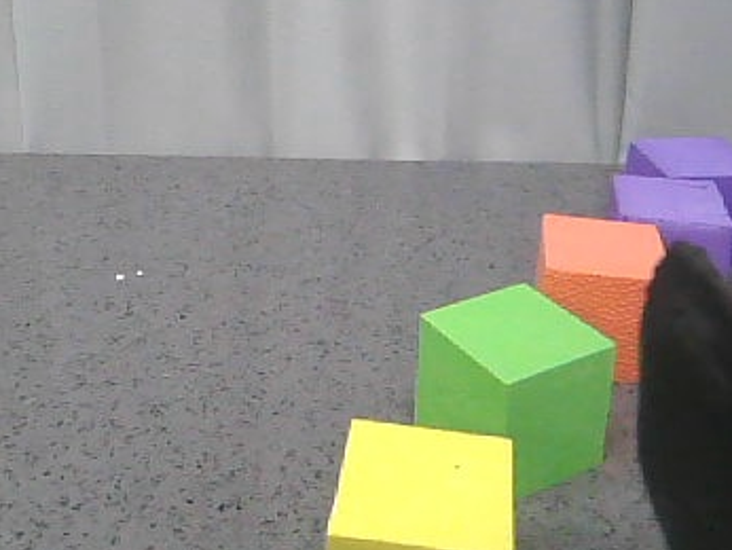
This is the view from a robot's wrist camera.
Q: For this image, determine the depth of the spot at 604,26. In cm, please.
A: I'd say 73.6 cm.
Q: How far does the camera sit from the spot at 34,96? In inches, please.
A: 29.3 in or so.
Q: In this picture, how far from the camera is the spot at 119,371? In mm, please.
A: About 528 mm from the camera.
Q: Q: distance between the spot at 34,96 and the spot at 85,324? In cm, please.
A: About 25.7 cm apart.
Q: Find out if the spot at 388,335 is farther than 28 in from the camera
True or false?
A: false
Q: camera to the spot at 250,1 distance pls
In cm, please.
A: The depth is 72.3 cm.
